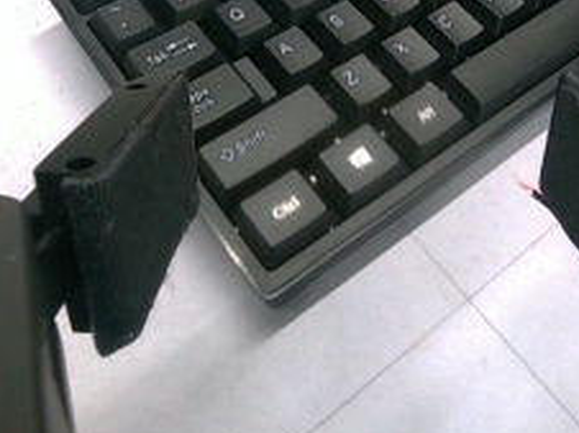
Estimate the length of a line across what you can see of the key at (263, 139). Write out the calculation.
True span ~ 1.6 cm
Edge pixels: (249, 118), (282, 167)
Apparent span = sqrt((282 - 249)**2 + (167 - 118)**2) = 59 px
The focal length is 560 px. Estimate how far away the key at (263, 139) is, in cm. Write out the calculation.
Depth = focal length * true span / apparent span = 560 * 1.6 / 59 = 15.2 cm
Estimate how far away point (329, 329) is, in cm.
14.0
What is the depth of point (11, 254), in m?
0.07
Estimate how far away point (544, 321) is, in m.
0.14
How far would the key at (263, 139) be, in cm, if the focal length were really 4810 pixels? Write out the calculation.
Depth = focal length * true span / apparent span = 4810 * 1.6 / 59 = 130.4 cm
